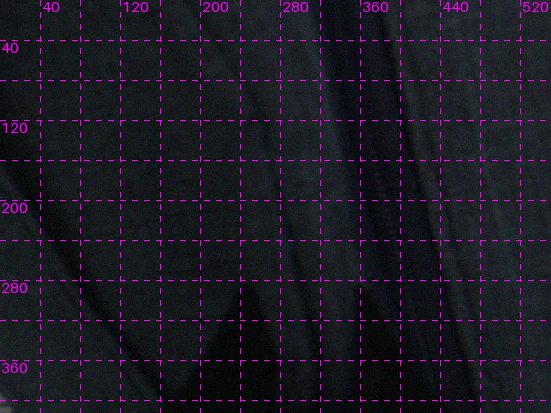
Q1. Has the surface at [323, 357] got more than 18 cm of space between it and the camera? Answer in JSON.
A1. {"answer": false}

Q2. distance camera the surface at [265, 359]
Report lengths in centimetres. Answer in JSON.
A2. {"answer_cm": 10.0}

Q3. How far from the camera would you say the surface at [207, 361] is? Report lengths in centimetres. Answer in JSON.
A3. {"answer_cm": 10.1}

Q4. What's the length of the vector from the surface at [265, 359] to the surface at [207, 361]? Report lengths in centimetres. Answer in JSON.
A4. {"answer_cm": 0.6}

